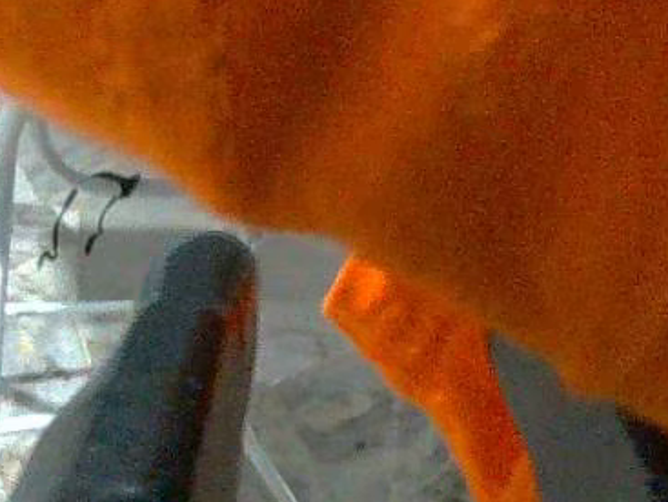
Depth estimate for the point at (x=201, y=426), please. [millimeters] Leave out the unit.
63
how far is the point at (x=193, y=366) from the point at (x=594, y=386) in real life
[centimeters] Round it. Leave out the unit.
4
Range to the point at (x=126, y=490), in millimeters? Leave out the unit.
57
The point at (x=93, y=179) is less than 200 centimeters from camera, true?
yes
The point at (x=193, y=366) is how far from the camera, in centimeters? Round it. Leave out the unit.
7
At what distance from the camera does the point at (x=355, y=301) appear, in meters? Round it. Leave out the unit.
0.12
